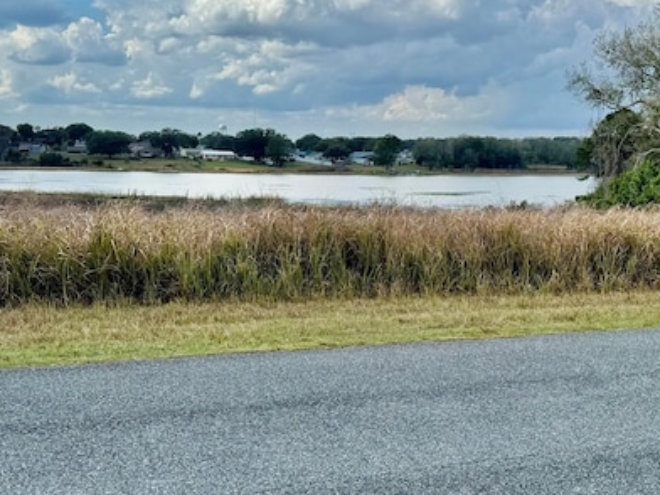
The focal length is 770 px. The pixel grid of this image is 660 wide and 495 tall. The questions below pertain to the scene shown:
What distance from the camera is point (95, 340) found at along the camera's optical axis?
741 centimetres

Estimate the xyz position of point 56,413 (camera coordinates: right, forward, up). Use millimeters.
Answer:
(-1711, 4968, -1043)

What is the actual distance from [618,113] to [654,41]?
4.26 meters

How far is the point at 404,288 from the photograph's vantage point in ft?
35.6

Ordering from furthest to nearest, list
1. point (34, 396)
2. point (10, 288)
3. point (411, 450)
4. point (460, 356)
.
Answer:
point (10, 288), point (460, 356), point (34, 396), point (411, 450)

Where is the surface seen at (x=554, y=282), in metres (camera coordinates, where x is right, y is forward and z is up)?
(3.32, 11.21, -0.51)

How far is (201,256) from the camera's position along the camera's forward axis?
408 inches

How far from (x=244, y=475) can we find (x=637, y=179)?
23405mm

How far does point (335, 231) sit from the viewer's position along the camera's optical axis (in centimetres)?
1108

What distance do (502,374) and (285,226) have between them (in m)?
5.62

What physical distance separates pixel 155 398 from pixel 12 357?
1887 mm

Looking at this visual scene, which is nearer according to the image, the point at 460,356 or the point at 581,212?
the point at 460,356

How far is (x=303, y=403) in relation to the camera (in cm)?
517

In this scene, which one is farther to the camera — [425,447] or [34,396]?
[34,396]

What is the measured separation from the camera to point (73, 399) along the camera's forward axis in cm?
527

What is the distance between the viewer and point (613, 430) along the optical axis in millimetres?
4523

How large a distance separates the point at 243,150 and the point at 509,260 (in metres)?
38.9

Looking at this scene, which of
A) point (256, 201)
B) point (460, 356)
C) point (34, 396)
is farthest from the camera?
point (256, 201)

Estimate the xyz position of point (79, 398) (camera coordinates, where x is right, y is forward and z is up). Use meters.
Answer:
(-1.67, 5.31, -1.01)

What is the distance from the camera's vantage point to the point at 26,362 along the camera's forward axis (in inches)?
250

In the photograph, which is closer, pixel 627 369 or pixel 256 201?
pixel 627 369

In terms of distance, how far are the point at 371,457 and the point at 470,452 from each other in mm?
553

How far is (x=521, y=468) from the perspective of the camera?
392 cm
